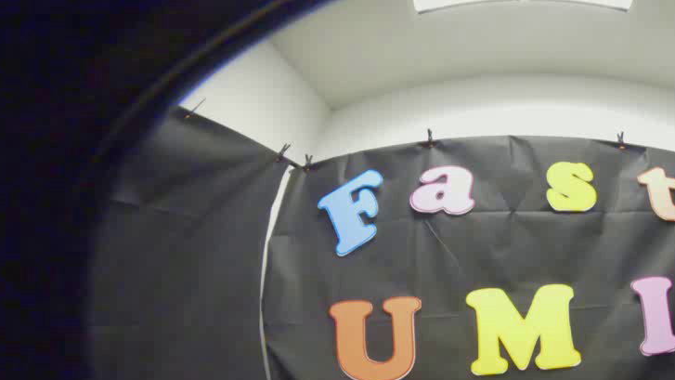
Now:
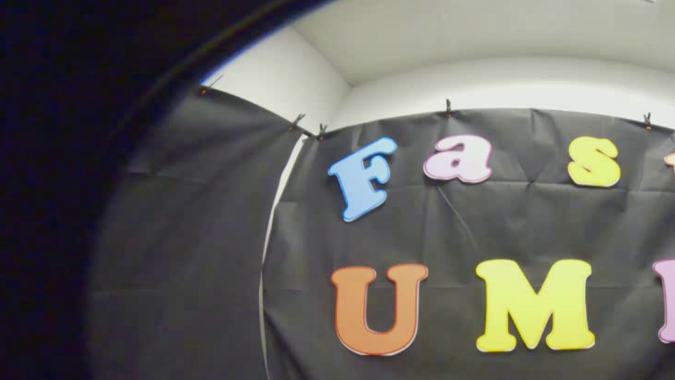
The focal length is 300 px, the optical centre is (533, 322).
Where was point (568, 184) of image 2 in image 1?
[548, 211]
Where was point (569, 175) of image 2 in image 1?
[548, 201]
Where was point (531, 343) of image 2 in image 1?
[522, 364]
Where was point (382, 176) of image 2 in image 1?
[371, 209]
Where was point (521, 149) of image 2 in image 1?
[501, 178]
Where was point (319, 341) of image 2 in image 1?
[323, 371]
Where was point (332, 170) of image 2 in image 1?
[322, 204]
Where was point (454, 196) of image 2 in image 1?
[440, 228]
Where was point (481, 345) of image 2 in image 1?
[475, 369]
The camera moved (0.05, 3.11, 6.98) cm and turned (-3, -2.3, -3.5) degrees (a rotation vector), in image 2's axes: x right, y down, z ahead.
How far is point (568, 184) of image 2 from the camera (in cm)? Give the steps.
Match in image 1: (548, 211)
Lens distortion: too large to triangulate
Estimated depth ≈ 85.7 cm
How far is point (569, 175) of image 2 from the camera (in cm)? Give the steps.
Match in image 1: (548, 201)
Lens distortion: too large to triangulate
Estimated depth ≈ 85.4 cm
